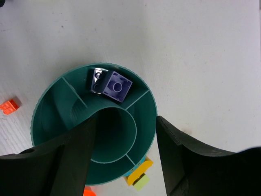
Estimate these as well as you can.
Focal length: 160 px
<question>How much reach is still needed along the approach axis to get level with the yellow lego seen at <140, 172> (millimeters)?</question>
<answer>8 millimeters</answer>
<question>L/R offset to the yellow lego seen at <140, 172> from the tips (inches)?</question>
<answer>right 0.9 inches</answer>
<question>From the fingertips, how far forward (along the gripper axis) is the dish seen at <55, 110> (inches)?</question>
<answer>2.0 inches</answer>
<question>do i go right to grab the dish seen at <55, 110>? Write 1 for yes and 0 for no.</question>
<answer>0</answer>
